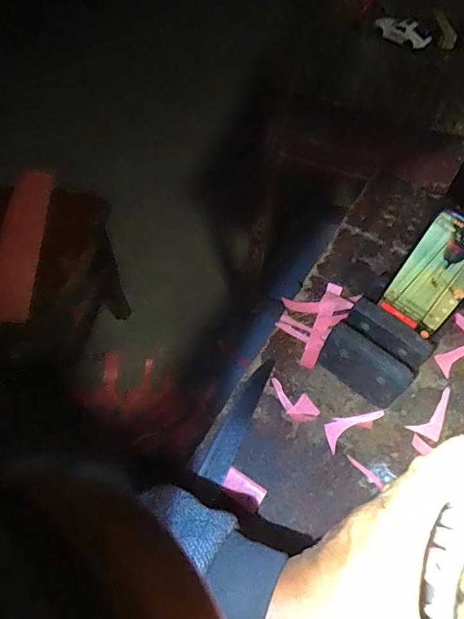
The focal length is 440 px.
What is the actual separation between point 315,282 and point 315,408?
187 millimetres

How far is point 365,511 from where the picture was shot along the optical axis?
24.6 cm

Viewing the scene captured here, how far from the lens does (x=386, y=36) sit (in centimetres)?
73.7

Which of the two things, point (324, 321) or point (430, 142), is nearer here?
point (324, 321)

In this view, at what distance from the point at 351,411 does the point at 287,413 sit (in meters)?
0.079

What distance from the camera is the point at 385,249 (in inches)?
26.40

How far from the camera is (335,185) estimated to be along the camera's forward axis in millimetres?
981

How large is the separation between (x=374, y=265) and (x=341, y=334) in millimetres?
195

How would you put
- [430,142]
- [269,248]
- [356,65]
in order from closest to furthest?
[430,142], [356,65], [269,248]

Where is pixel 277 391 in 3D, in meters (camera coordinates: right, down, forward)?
(0.057, 0.102, 0.542)

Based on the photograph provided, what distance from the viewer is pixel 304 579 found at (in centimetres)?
24.0

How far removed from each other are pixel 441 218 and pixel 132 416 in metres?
0.950

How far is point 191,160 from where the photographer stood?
1.144m

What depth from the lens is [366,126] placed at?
85.8 centimetres

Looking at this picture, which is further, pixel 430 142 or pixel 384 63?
pixel 384 63

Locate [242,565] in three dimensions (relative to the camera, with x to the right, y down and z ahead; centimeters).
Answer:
(0.6, 15.1, 25.7)

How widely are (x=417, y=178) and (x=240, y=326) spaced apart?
655mm

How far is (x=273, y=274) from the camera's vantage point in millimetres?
1216

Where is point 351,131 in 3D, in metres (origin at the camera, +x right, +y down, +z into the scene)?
(0.236, -0.352, 0.863)

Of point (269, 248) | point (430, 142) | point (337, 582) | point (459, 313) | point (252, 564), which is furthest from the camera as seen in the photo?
point (269, 248)

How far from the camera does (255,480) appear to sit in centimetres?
49.0

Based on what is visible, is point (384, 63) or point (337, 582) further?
point (384, 63)

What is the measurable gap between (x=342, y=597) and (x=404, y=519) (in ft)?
0.169
